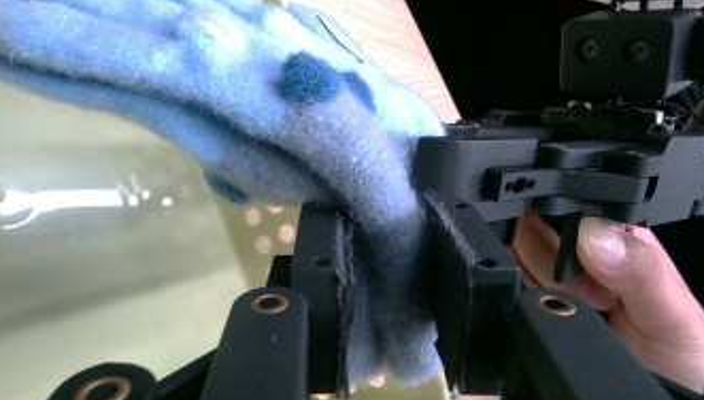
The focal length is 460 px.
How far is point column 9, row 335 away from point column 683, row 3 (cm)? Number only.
27
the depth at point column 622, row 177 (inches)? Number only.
6
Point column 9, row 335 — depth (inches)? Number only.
6
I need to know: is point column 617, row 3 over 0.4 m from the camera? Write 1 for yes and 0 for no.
0
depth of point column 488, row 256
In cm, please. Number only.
7
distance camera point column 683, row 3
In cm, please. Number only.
17
